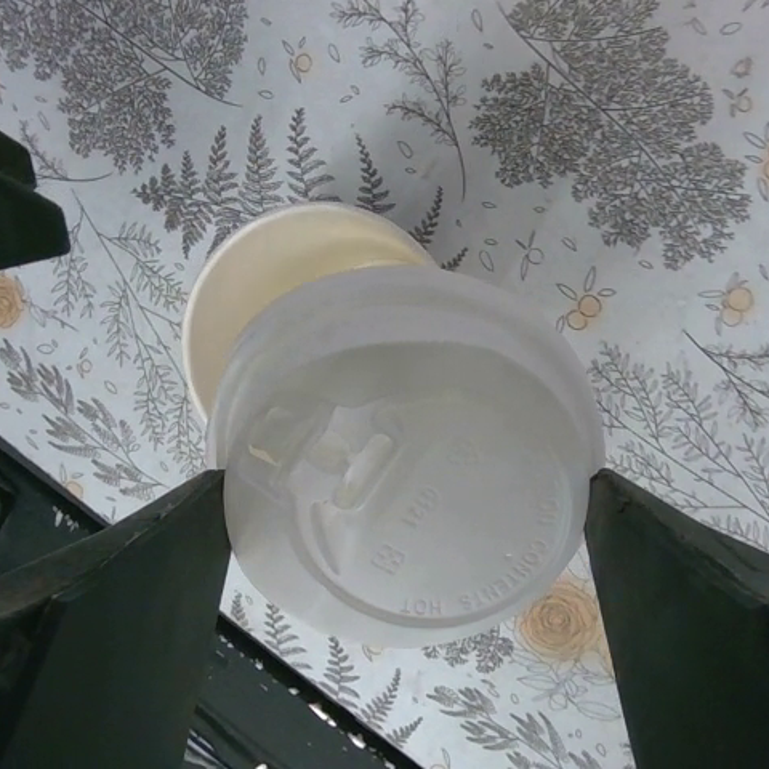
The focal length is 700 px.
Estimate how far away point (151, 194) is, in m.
0.324
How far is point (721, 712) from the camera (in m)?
0.083
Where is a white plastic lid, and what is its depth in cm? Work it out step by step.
Position in the image: (407, 431)
Edge pixels: (215, 405), (583, 506)
Size in the image = sqrt((583 - 215)**2 + (506 - 405)**2) = 382 px
Real size ~ 8.0 cm
Depth = focal length * real size / size in the image = 700 * 8.0 / 382 = 14.7 cm
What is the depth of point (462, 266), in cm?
30.5
